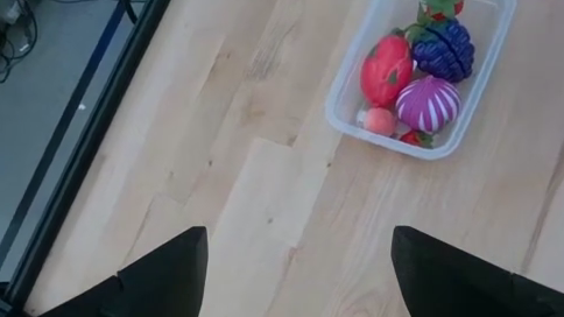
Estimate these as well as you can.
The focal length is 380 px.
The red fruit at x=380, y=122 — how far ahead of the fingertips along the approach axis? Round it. 26 centimeters
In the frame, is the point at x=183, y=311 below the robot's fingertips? yes
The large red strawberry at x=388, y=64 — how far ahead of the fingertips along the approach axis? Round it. 27 centimeters
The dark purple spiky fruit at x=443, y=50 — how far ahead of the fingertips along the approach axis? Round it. 25 centimeters
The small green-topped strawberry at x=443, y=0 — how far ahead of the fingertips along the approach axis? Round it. 27 centimeters
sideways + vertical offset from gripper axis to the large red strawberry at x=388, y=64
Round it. 10 centimeters to the right / 4 centimeters up
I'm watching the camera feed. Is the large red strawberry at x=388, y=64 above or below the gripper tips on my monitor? above
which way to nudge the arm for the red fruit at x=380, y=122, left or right right
